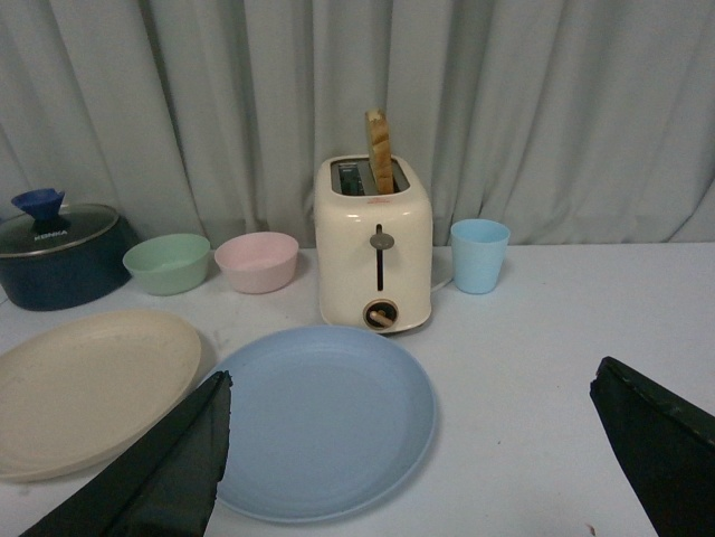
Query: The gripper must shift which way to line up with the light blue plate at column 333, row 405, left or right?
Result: left
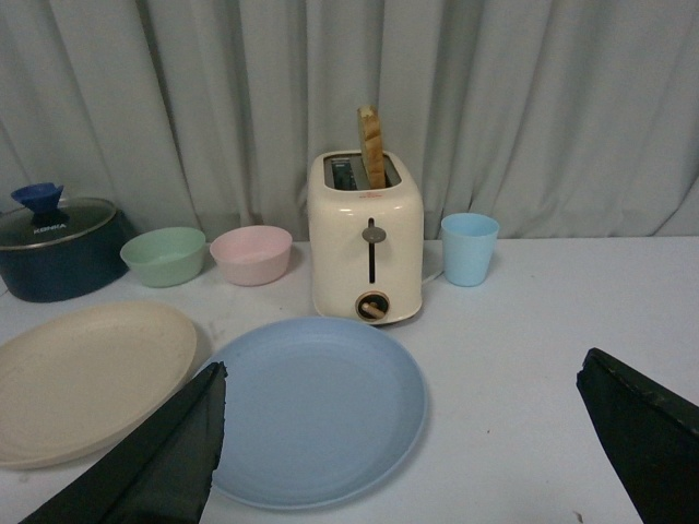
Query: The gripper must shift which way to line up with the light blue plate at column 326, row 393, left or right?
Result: left
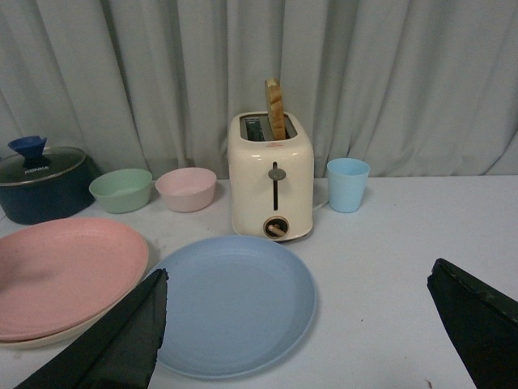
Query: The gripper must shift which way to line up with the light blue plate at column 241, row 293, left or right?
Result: left
